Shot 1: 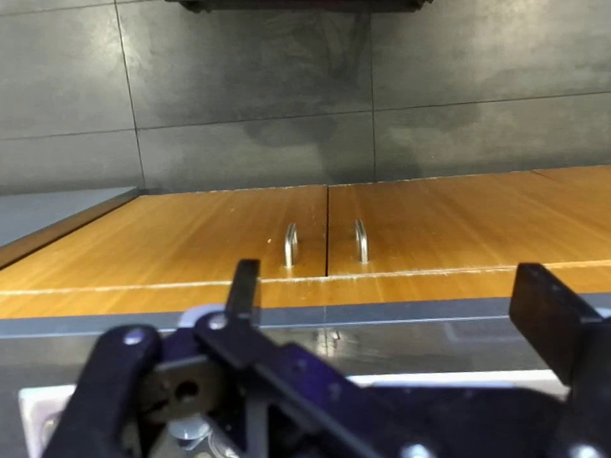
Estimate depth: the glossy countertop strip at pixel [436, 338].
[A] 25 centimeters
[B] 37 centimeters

[B]

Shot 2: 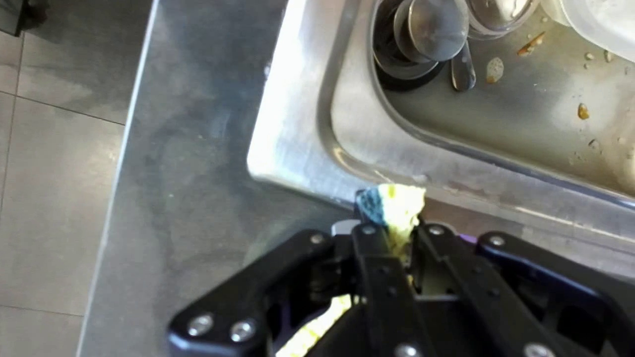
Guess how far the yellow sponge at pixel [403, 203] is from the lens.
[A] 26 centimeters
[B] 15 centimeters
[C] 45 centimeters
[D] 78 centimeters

[B]

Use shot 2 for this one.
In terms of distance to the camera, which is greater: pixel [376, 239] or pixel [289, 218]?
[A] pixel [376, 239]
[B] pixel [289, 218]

[B]

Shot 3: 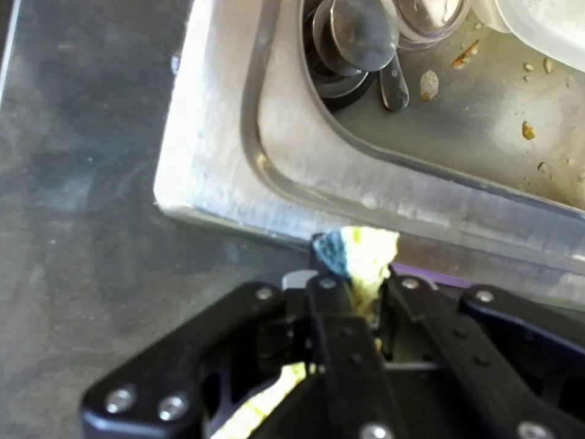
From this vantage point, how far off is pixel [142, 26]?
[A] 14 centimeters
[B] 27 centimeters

[A]

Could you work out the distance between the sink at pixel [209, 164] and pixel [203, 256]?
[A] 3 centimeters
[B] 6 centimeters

[A]

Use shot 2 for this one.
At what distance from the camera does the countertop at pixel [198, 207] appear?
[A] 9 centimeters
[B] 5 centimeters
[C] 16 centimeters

[C]

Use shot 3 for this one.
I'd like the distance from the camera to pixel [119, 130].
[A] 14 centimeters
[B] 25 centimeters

[A]

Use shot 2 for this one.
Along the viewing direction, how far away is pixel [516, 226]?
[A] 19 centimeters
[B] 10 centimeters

[A]

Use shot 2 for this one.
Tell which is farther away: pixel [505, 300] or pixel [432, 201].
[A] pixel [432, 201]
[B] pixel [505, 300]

[A]

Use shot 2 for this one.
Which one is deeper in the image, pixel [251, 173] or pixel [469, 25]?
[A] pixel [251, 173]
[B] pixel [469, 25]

[B]

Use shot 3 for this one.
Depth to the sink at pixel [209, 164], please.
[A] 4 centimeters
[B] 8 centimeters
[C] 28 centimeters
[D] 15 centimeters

[D]

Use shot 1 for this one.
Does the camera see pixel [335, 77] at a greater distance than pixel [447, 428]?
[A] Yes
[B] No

[A]

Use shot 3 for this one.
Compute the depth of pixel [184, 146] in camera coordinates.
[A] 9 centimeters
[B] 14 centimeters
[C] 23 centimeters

[B]

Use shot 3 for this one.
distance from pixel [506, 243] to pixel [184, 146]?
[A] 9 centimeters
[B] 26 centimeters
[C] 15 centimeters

[C]

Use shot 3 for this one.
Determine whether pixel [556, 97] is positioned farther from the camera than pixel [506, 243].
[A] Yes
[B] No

[A]

